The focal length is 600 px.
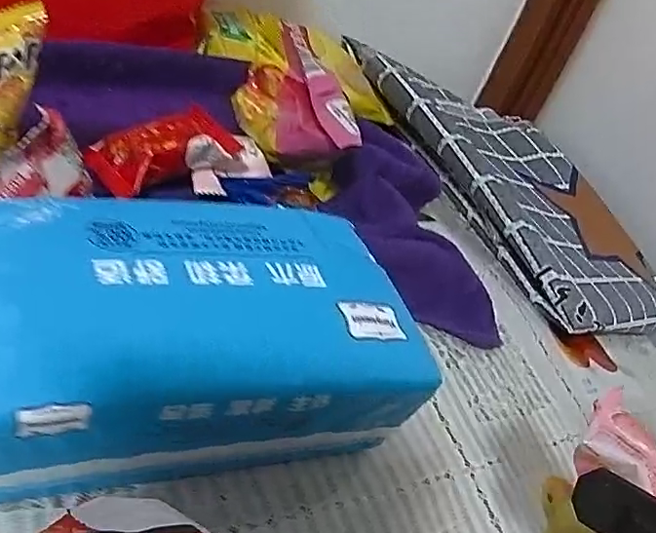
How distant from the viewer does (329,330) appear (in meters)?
0.190

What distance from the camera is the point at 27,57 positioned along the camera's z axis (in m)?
0.222

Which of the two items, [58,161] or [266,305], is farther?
[58,161]

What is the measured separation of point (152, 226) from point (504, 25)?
652 millimetres

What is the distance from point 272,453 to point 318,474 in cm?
2.9

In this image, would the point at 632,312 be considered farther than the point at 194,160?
Yes

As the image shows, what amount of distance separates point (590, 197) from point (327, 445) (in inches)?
20.33

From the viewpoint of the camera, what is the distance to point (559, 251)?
451 millimetres

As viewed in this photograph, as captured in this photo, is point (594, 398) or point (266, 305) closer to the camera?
point (266, 305)

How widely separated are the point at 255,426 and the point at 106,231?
76 mm

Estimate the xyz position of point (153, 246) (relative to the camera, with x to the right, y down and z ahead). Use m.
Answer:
(-0.053, -0.007, 0.179)

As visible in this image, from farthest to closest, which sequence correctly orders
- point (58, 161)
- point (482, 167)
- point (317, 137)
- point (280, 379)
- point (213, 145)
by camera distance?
point (482, 167) > point (317, 137) > point (213, 145) > point (58, 161) > point (280, 379)

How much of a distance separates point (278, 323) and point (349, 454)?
82mm

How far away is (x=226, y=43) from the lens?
16.90 inches

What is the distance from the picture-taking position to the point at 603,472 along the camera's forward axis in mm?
169

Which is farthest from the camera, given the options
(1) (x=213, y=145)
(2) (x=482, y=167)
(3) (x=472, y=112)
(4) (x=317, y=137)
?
(3) (x=472, y=112)

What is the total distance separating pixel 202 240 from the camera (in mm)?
192

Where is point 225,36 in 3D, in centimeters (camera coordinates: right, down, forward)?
(-6.4, -17.7, 43.0)

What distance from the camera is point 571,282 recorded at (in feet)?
1.350

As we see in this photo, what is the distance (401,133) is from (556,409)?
0.919 ft

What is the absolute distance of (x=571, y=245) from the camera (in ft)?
1.626

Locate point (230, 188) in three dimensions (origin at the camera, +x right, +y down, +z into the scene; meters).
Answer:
(-0.048, -0.041, 0.307)

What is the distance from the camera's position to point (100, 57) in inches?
14.15
